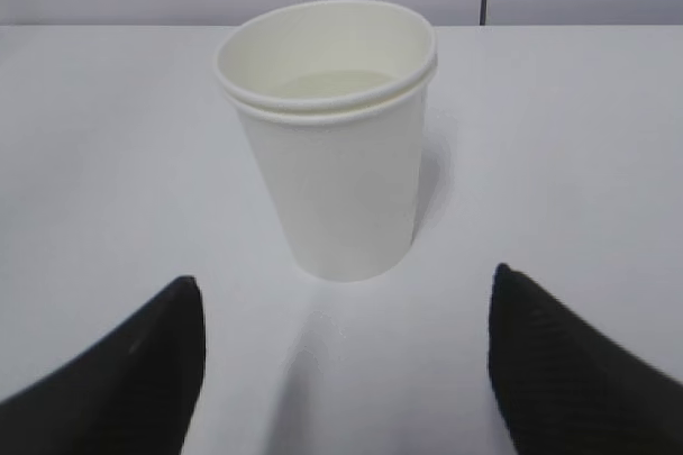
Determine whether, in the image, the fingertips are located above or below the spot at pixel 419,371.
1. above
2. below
1.
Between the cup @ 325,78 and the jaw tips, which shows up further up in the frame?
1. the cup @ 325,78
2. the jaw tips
1.
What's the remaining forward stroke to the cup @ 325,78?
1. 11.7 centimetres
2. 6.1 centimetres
1.
